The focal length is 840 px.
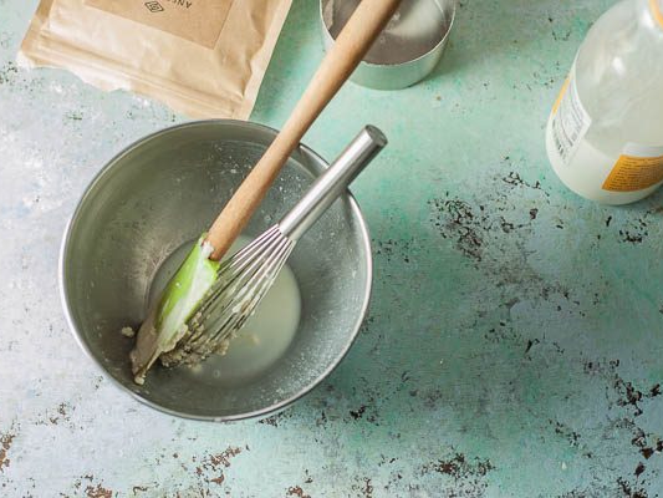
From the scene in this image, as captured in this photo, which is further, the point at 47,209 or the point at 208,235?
the point at 47,209

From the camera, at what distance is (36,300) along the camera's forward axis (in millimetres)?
847

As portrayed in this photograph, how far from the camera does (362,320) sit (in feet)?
2.33

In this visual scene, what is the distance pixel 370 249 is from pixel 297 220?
67 millimetres

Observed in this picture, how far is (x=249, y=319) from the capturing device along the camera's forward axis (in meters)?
0.83

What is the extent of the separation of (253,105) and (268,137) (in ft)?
0.46

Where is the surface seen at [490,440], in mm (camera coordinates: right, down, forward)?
(155, 186, 815)

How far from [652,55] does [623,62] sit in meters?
0.03

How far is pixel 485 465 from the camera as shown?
2.65ft

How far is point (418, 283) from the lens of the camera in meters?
0.85

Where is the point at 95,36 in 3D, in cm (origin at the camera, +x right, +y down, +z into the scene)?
(-25, -22, 89)

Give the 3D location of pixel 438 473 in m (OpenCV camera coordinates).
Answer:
(0.10, 0.22, 0.80)

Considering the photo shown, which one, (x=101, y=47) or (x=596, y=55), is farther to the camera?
(x=101, y=47)

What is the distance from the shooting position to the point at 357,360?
83 centimetres

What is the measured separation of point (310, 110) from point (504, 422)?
1.22 ft

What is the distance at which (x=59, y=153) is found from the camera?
0.88m

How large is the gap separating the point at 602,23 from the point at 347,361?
1.30 feet

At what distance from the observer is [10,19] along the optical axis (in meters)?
0.91

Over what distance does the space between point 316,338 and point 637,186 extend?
1.12 ft

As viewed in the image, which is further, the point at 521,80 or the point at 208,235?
the point at 521,80

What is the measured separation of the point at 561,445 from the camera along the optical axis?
81 cm
